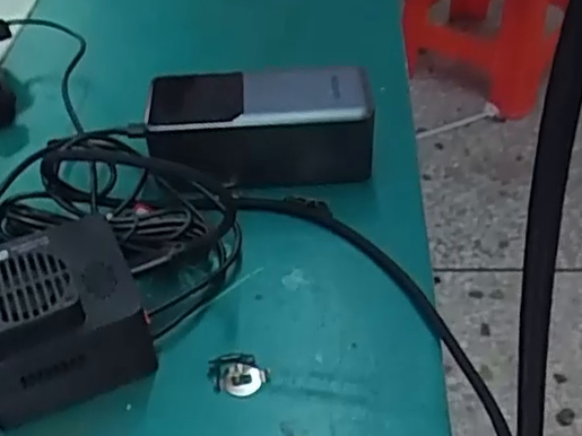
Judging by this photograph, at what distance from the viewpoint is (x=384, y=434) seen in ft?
1.032

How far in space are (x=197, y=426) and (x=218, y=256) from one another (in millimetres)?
98

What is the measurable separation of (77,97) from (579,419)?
37.65 inches

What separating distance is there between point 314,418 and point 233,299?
0.269 ft

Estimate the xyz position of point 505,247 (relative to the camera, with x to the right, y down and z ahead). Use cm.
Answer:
(42.2, 5.9, 142.5)

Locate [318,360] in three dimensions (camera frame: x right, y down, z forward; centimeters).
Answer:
(1.3, 6.7, 34.2)

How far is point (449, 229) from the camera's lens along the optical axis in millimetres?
1486

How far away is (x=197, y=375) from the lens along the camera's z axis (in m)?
0.340

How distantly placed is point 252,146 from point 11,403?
0.185 m

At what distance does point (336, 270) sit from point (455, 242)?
44.02 inches

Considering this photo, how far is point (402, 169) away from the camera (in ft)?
1.319

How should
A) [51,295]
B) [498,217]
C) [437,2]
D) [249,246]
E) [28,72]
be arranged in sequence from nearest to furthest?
[51,295] < [249,246] < [28,72] < [498,217] < [437,2]

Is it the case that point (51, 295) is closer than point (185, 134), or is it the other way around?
point (51, 295)

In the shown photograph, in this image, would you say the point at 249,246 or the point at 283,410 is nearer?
the point at 283,410

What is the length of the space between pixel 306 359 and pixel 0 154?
267 mm

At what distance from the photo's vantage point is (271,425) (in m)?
0.320

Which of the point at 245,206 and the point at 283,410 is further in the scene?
the point at 245,206

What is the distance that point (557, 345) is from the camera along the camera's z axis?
1.235 meters

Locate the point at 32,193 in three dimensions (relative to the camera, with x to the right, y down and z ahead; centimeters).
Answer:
(-13.6, -1.3, 38.1)

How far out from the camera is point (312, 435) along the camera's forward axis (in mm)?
315

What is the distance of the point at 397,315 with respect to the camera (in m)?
0.358

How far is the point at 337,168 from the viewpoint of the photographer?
0.426 meters

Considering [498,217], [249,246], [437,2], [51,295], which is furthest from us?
[437,2]
